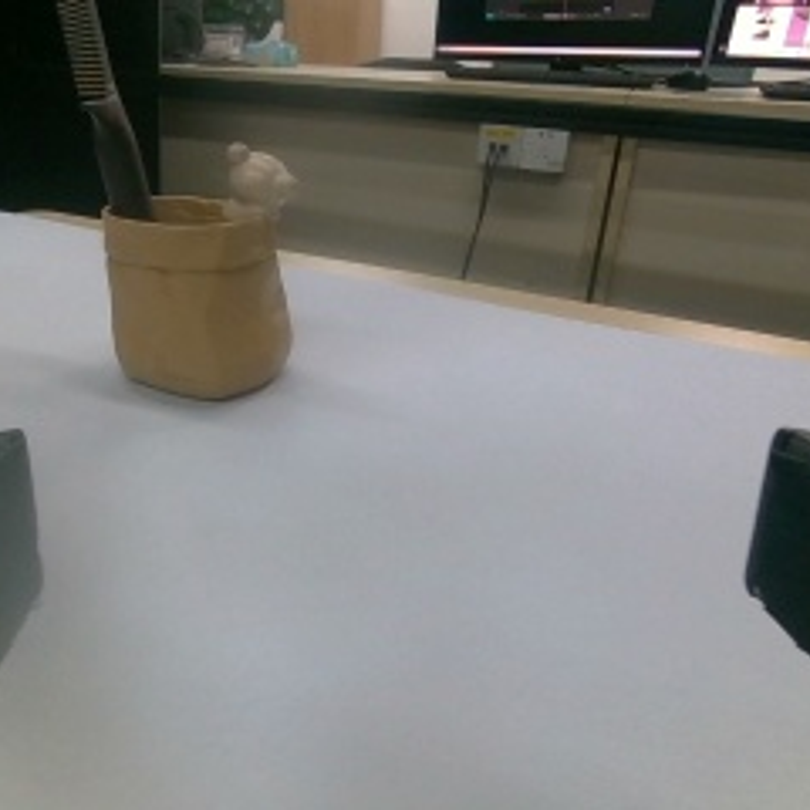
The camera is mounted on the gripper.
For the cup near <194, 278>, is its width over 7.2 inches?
no
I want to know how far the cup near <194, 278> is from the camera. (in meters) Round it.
Roughly 0.30 meters from the viewpoint.
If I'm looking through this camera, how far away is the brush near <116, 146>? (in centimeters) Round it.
About 31 centimeters.
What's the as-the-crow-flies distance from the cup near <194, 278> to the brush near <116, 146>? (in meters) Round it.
roughly 0.07 meters
